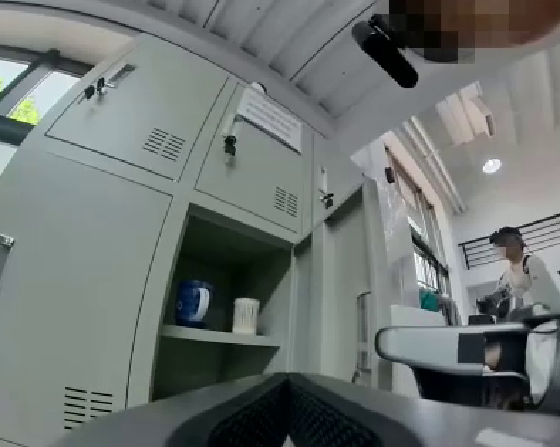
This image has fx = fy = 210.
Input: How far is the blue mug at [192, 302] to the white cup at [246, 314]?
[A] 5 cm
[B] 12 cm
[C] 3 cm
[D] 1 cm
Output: [B] 12 cm
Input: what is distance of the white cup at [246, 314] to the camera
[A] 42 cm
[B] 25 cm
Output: [A] 42 cm
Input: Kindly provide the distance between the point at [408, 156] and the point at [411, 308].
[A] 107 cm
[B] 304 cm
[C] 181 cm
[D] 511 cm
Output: [D] 511 cm
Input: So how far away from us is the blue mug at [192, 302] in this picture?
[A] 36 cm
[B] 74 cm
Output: [A] 36 cm
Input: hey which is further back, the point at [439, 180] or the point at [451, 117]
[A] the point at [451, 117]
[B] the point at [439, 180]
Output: [B] the point at [439, 180]
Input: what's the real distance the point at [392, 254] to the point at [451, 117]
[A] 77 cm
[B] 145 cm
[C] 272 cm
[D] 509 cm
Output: [D] 509 cm
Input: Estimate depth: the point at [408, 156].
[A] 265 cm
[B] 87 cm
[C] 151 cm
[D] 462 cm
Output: [D] 462 cm
